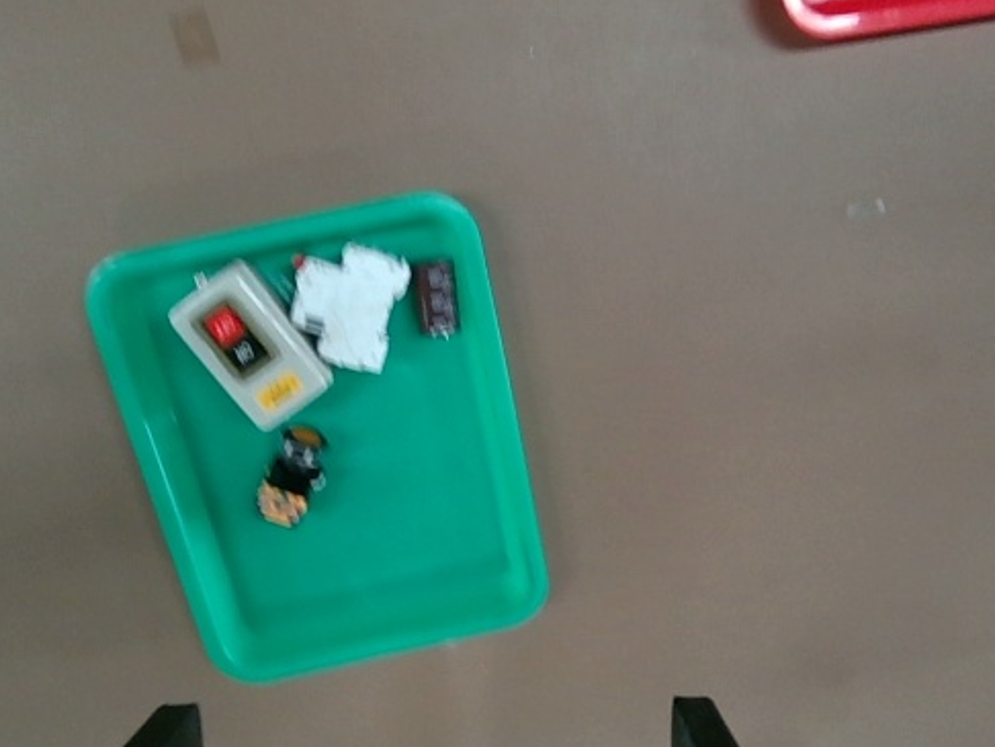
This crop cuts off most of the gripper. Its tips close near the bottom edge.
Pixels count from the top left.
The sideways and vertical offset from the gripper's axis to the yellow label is 12 cm to the left and 5 cm up.
